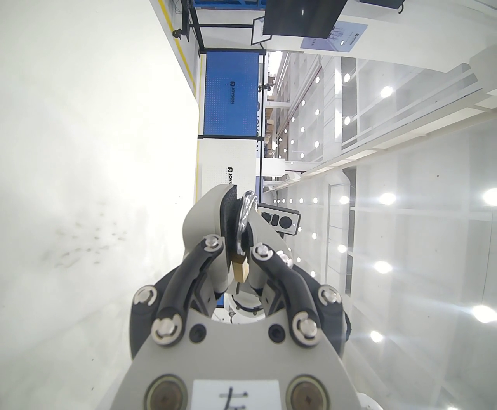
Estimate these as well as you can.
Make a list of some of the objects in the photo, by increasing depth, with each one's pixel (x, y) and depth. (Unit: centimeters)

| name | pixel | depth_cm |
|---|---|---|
| grey camera module | [284, 220] | 27.1 |
| black monitor | [313, 18] | 188.9 |
| blue partition panel | [231, 78] | 292.6 |
| ceiling light | [386, 91] | 383.3 |
| ceiling light | [376, 337] | 413.0 |
| ceiling light | [383, 267] | 417.7 |
| ceiling light | [387, 198] | 425.4 |

